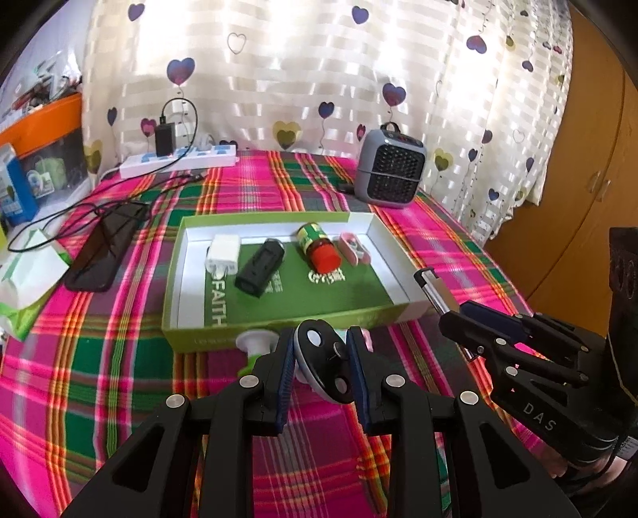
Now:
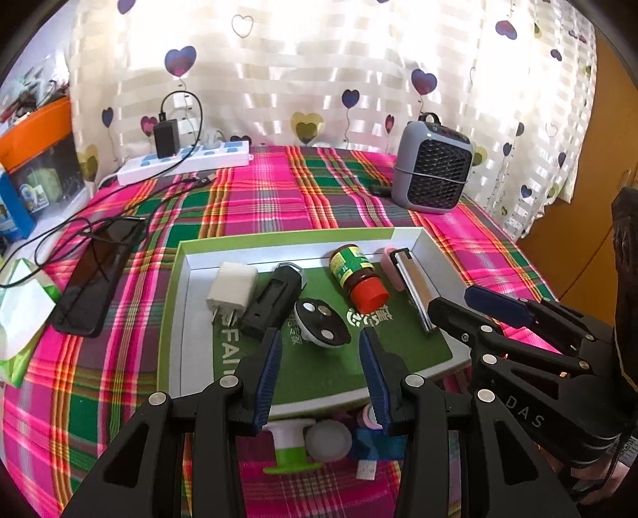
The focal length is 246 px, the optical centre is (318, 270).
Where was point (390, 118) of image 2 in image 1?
[361, 127]
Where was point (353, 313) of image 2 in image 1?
[313, 273]
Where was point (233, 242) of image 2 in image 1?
[226, 219]
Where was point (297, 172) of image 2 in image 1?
[276, 172]
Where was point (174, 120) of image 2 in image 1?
[172, 124]
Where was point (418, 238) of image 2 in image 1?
[371, 222]
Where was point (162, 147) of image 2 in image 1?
[161, 146]
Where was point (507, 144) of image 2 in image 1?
[472, 150]
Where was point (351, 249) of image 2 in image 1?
[312, 225]
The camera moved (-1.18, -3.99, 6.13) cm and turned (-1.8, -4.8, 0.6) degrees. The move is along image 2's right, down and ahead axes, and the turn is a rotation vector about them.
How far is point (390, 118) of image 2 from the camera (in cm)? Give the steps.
In image 1: (361, 127)
Lens distortion: too large to triangulate
Depth by eye ~ 46.0 cm
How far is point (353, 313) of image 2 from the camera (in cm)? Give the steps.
In image 1: (313, 273)
Lens distortion: small
With the camera's turn undone = (313, 273) rotated by (1.8, 4.8, -0.6) degrees = (334, 265)
Shift in y = 265 - 313 = -48 px
Pixels from centre = 265 - 270 = -5 px
Depth = (focal length * move down - pixels from centre * move ahead) / shift = (246 * (-3.99) - (-5) * 6.13) / (-48) = (-981.54 - (-30.65)) / (-48) = -950.89 / (-48) = 19.8 cm
